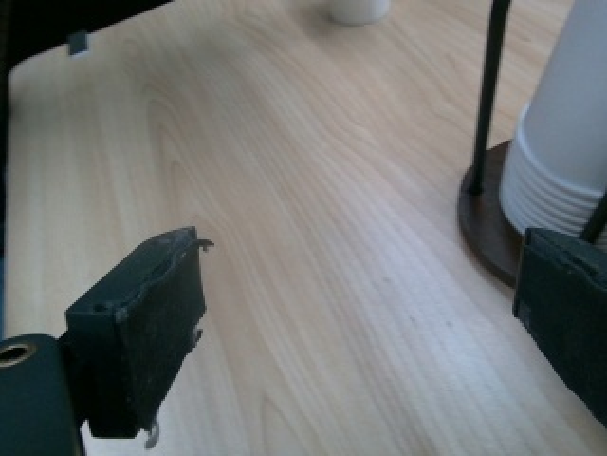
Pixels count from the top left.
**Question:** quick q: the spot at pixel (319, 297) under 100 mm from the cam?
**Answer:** No.

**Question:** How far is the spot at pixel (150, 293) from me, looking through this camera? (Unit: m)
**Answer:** 0.072 m, roughly.

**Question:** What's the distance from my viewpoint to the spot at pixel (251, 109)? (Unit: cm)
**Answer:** 32.6 cm from the camera.

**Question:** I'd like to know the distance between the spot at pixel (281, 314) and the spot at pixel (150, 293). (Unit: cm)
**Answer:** It's about 15.1 cm.

